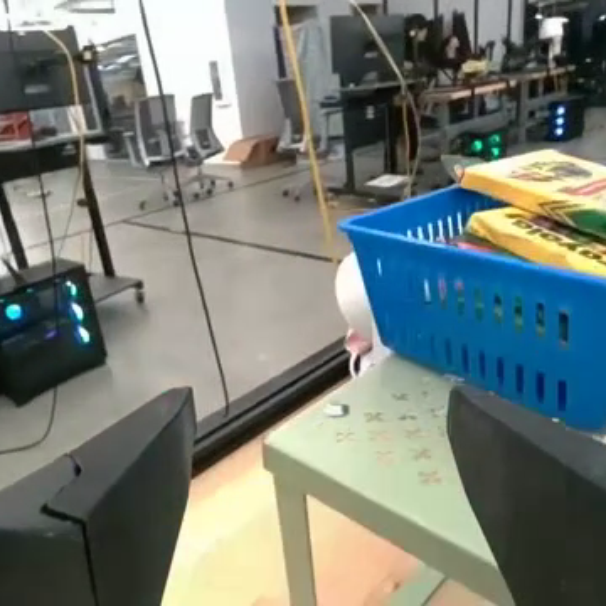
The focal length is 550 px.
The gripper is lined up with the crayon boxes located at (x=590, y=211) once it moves 0.114 m right and 0.018 m up.
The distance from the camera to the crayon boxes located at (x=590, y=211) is 0.213 m.
